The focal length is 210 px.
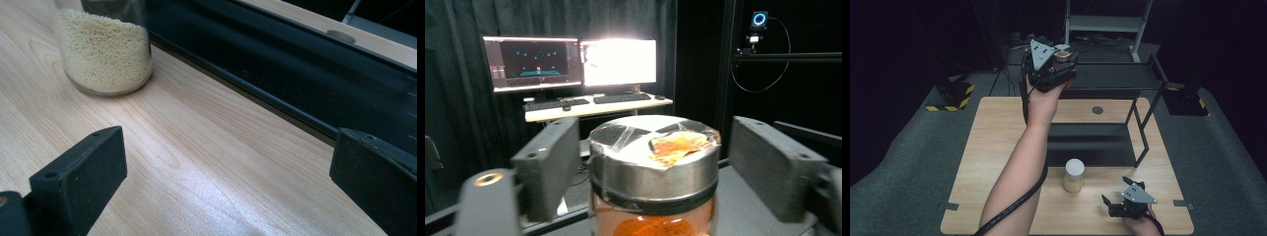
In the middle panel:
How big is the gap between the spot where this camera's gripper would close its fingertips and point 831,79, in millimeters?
1121

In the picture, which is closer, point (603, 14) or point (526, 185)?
point (526, 185)

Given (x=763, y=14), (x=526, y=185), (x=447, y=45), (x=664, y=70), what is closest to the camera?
(x=526, y=185)

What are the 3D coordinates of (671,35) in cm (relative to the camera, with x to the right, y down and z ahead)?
(38.9, -84.8, 219.1)

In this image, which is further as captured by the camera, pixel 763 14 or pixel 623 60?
pixel 623 60

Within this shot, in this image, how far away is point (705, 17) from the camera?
1.261 metres

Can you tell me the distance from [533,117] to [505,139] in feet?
2.321

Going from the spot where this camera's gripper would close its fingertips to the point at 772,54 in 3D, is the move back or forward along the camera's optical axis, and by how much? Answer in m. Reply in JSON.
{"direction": "forward", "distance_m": 0.933}

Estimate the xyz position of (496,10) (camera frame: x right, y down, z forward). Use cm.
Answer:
(-107.7, -84.9, 166.3)

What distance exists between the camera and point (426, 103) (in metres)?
1.240

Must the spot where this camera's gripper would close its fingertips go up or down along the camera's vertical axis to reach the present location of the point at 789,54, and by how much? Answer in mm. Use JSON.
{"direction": "up", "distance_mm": 301}

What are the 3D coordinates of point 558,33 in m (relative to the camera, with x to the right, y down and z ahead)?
(-0.676, -0.767, 1.910)

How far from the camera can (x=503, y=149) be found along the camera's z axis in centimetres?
191.4

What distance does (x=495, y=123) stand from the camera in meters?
1.842

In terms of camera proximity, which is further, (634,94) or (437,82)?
(634,94)

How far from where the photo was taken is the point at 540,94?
183.9 centimetres

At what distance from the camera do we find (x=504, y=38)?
1568mm

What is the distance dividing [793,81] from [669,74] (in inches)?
53.31

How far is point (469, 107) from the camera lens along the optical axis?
1716mm

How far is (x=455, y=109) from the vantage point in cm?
167.2

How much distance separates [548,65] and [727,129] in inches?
57.17

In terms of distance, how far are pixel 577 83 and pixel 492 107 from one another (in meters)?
0.738

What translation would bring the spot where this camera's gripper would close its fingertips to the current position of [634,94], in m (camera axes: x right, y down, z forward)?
(-0.005, -0.239, 1.911)

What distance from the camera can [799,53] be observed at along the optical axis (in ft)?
3.069

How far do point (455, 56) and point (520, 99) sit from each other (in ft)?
1.773

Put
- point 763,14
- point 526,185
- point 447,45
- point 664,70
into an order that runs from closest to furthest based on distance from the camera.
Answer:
point 526,185 → point 763,14 → point 447,45 → point 664,70

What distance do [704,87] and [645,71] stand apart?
0.748 meters
